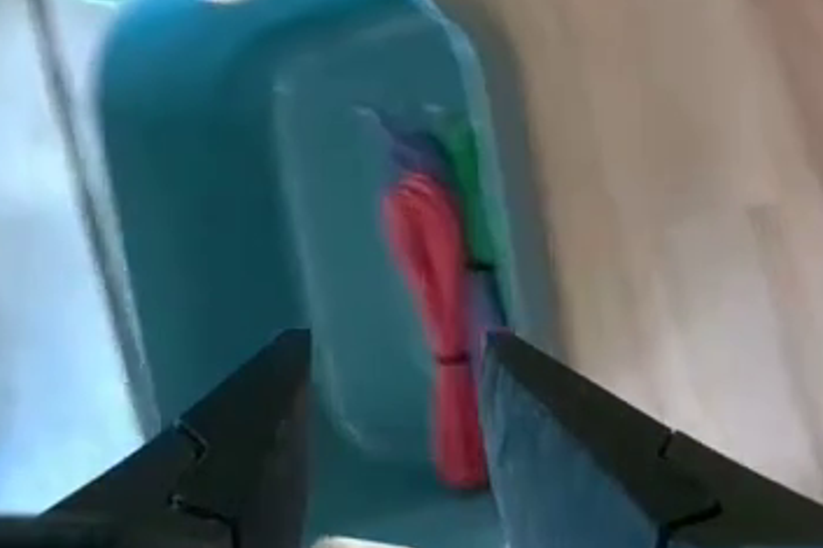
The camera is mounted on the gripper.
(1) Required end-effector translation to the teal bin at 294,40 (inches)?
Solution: 1.3 inches to the left, then 0.9 inches up, then 12.9 inches forward
